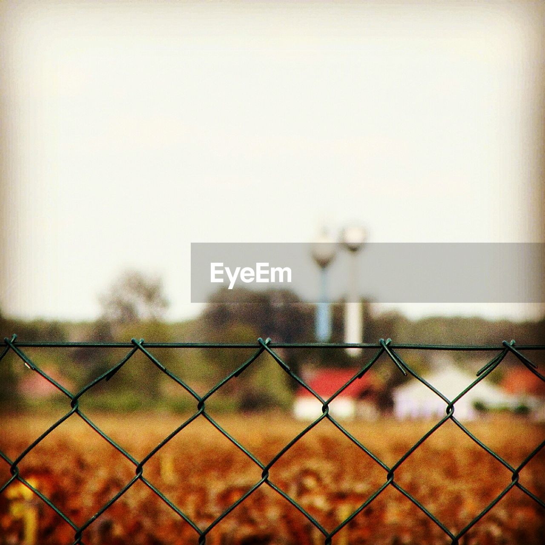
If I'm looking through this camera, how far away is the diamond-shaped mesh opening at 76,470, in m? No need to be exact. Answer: 0.45 m
